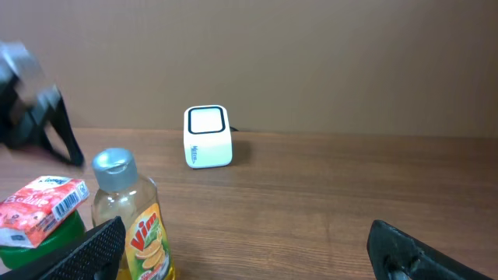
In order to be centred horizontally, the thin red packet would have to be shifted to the right.
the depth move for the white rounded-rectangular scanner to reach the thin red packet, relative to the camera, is closer
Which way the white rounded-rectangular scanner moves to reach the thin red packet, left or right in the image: left.
